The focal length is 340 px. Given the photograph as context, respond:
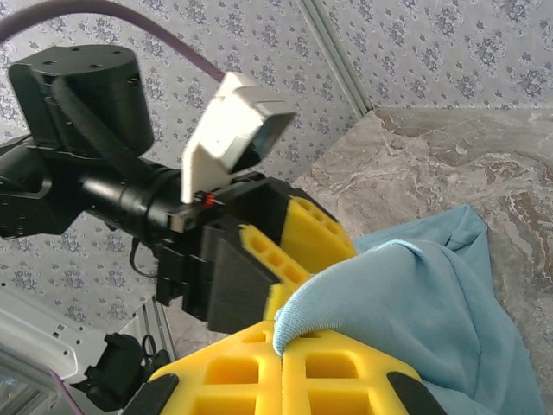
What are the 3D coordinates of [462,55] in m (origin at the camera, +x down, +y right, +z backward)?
(-0.273, 0.331, -0.598)

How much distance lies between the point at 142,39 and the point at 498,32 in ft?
2.098

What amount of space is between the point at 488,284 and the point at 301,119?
0.609 metres

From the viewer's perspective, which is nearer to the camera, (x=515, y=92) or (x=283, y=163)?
(x=515, y=92)

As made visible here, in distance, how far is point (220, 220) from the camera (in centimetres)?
18.2

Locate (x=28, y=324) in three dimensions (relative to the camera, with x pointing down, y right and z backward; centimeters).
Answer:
(14.4, -30.6, -41.1)

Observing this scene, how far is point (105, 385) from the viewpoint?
1.475 ft

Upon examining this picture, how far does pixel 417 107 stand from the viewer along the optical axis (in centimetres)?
78.2

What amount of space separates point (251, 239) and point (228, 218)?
19 millimetres

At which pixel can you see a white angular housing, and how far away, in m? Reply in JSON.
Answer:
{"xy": [233, 129], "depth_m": 0.181}

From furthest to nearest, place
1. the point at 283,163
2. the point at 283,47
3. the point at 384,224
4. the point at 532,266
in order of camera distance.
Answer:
1. the point at 283,163
2. the point at 283,47
3. the point at 384,224
4. the point at 532,266

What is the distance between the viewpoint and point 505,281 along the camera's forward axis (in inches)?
14.76

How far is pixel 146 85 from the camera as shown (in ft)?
2.288

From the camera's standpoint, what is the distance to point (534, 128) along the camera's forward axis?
512mm

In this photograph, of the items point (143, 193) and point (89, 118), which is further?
point (143, 193)

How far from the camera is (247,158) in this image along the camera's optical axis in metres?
0.197

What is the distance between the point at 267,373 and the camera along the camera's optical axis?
6.4 centimetres

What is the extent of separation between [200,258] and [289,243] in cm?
7.3
